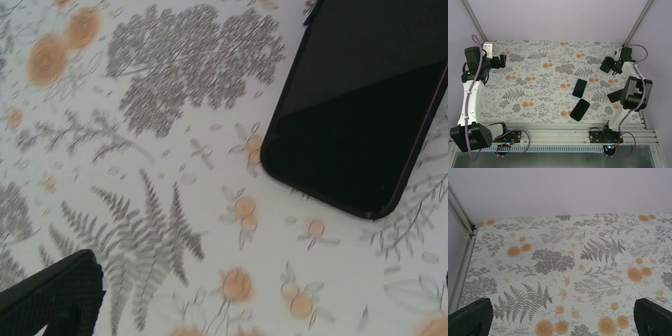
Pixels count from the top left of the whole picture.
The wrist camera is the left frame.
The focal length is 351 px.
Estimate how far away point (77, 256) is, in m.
0.087
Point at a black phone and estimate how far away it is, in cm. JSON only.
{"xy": [379, 79], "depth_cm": 17.3}
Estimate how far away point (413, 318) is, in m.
0.168
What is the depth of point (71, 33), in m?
0.260
